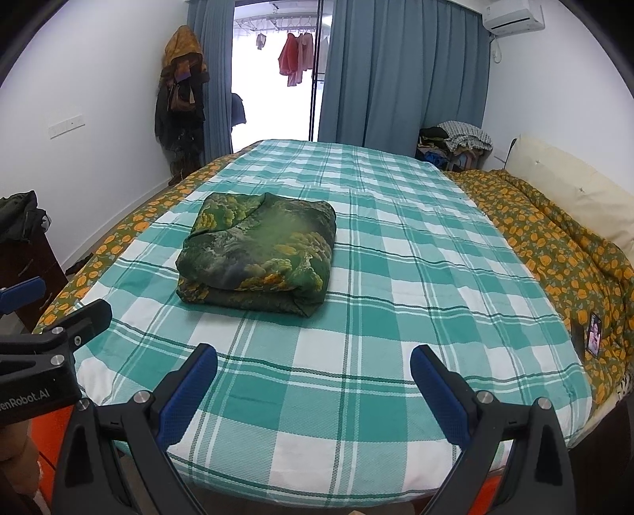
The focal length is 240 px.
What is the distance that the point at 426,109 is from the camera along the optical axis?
183.5cm

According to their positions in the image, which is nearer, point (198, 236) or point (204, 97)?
point (198, 236)

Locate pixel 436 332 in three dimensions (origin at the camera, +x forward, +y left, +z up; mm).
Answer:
(405, -237, -111)

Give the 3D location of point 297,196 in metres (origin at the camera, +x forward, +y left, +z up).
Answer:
(0.793, 0.048, 0.263)

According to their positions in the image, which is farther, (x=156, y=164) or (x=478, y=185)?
(x=156, y=164)

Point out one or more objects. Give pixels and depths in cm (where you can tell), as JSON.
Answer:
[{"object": "folded green garment", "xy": [257, 254], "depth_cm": 38.2}, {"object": "green-and-white checked bed", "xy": [395, 278], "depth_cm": 51.8}, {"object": "phone", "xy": [592, 334]}]

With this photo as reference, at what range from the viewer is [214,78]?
171.7 cm

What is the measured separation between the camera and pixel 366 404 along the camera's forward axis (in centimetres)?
30.1

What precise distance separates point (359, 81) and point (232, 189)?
196.1 cm

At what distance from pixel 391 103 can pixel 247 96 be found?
1984 millimetres

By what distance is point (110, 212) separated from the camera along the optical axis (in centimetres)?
156.9

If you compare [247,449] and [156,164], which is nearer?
[247,449]

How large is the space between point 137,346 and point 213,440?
21.4cm

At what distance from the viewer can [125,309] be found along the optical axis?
374 millimetres

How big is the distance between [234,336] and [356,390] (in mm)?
209

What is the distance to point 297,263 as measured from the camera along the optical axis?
1.261 feet

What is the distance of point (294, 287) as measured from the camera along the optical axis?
1.215ft

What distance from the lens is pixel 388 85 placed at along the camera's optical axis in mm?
1686
